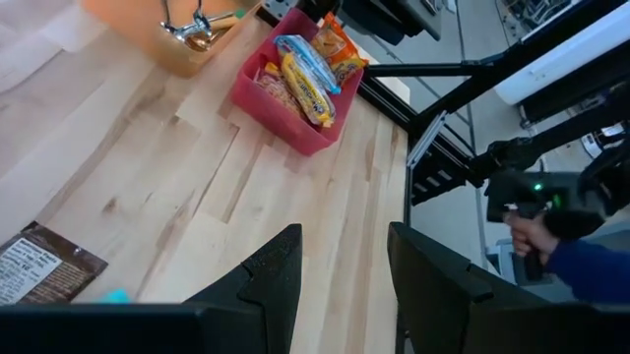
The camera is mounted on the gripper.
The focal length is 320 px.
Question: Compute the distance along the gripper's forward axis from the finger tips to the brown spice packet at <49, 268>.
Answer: 152 mm

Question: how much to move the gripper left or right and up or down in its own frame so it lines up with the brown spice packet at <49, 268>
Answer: 262 mm left, then 124 mm down

